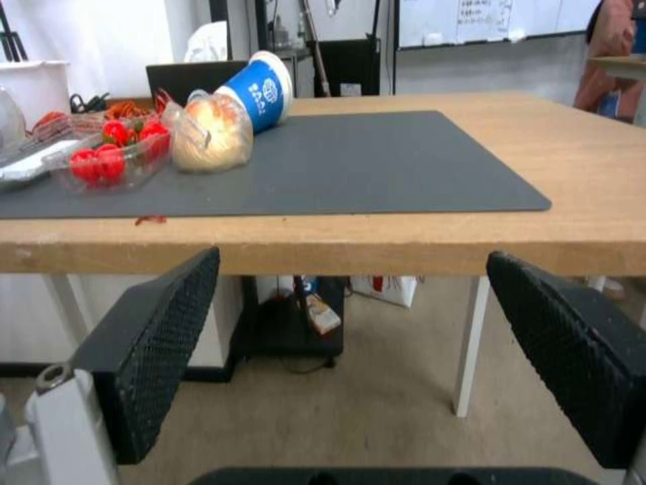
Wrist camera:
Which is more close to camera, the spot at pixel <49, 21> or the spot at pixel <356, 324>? spot at pixel <49, 21>
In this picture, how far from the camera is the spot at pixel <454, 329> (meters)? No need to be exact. 1.3
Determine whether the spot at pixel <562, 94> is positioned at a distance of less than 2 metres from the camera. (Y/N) N
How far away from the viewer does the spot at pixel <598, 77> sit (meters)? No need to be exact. 1.5
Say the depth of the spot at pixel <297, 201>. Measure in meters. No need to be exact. 0.3
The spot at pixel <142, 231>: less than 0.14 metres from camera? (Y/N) N
